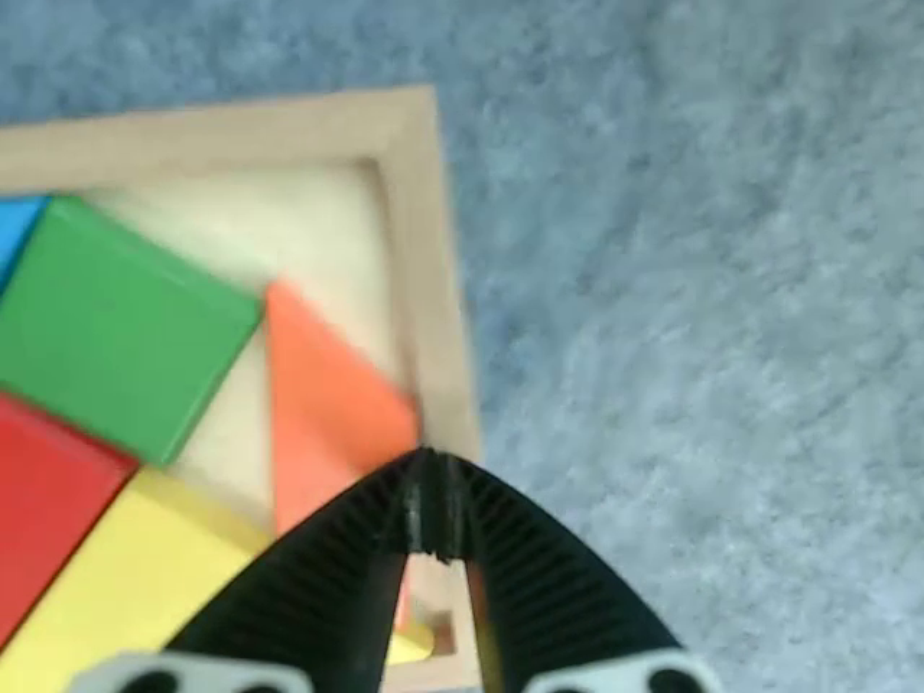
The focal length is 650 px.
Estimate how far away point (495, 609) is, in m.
0.088
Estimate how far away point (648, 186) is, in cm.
11.2
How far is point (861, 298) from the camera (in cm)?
12.0
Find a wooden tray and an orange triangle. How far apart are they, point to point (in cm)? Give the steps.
Wooden tray: at (420, 217), depth ~ 10.6 cm
Orange triangle: at (325, 406), depth ~ 11.5 cm
Offset in the image plane ~ 3.6 cm
Depth offset = 11.5 - 10.6 = 0.9 cm
Total distance = sqrt(offset in the image plane**2 + depth offset**2) = sqrt(3.6**2 + 0.9**2) = 3.7 cm
